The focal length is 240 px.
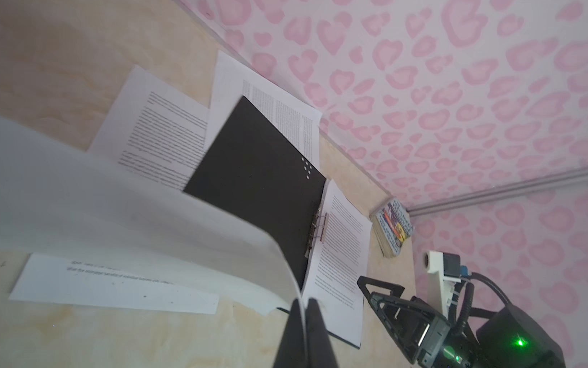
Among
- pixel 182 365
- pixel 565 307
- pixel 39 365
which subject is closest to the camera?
pixel 39 365

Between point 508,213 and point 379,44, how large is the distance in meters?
0.695

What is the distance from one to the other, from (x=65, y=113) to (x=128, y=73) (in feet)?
0.322

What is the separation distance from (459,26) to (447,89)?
0.133m

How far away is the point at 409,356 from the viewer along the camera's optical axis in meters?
0.296

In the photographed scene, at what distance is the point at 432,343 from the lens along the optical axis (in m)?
0.297

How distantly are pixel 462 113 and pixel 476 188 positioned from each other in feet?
1.185

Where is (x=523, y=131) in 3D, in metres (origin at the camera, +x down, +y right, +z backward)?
(-0.126, 0.592, -0.593)

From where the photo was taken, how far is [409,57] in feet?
1.603

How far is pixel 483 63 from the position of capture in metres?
0.475

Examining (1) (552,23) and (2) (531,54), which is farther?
(2) (531,54)

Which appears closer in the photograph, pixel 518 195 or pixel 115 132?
pixel 115 132

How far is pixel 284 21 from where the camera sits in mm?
470

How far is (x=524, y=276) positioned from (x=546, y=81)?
512mm

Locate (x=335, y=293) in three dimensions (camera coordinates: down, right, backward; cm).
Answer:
(22.3, 9.1, -53.6)

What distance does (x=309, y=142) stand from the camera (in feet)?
2.002

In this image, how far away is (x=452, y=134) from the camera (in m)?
0.639

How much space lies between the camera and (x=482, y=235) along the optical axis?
31.17 inches

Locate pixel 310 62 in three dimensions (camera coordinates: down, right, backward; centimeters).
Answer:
(-25.6, 3.9, -53.4)

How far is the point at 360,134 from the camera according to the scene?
691 mm

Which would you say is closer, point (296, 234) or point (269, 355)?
point (269, 355)

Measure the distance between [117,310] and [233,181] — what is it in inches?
8.63

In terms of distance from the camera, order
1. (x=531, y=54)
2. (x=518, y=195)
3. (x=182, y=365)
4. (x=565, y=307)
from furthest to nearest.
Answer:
(x=518, y=195) → (x=565, y=307) → (x=531, y=54) → (x=182, y=365)
